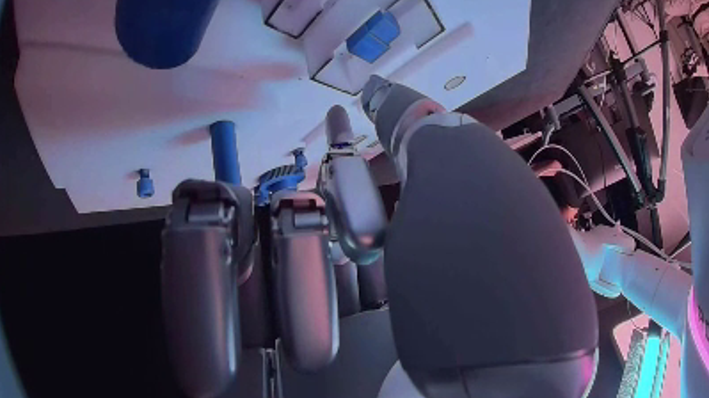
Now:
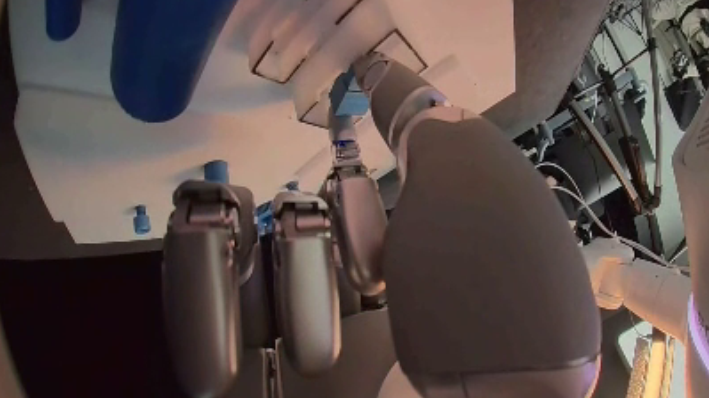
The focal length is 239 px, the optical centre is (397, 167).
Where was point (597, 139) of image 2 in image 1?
[605, 127]
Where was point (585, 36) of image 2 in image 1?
[598, 21]
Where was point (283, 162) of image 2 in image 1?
[292, 125]
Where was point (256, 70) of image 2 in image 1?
[269, 21]
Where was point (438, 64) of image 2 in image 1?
[453, 31]
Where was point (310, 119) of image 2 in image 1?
[322, 79]
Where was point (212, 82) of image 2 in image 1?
[222, 34]
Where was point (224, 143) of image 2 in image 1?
[233, 99]
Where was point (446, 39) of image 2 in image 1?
[463, 6]
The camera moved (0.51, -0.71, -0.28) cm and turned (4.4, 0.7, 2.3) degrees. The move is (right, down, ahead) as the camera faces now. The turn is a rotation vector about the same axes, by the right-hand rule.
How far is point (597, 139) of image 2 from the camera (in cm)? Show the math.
In image 1: (605, 127)
Lens distortion: too large to triangulate
Depth ~ 50.1 cm
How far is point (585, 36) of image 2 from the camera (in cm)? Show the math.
In image 1: (598, 21)
Lens distortion: too large to triangulate
Depth ~ 22.2 cm
